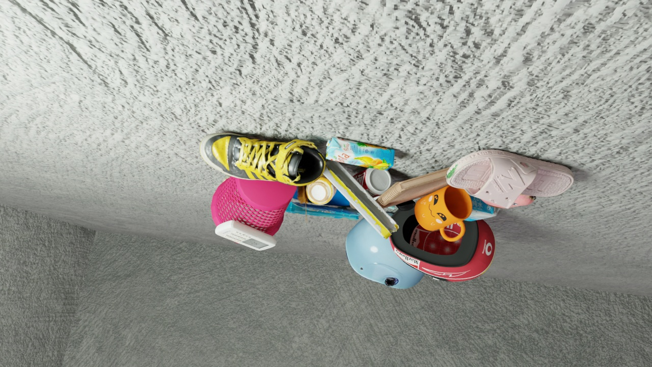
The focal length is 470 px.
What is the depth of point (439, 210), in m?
0.95
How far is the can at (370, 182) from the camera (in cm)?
102.2
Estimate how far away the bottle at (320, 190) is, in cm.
105.6
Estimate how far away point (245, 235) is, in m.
1.04
